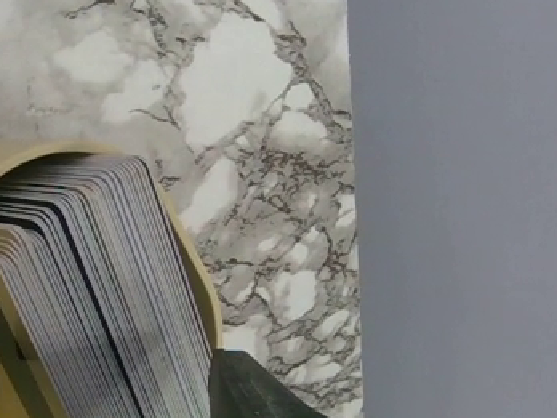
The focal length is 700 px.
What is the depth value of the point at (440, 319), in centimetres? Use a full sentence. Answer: The camera sees the point at (440, 319) at a depth of 35.0 centimetres.
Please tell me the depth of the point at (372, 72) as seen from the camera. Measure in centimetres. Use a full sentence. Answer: Seen from the camera, the point at (372, 72) lies at a depth of 32.6 centimetres.
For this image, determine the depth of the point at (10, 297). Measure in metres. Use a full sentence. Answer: From the lens, the point at (10, 297) is about 0.128 metres away.
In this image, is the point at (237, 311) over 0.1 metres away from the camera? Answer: yes
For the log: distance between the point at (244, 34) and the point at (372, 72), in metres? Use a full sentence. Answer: The distance separating the point at (244, 34) and the point at (372, 72) is roughly 0.089 metres.
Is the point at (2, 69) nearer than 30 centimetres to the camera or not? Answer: yes
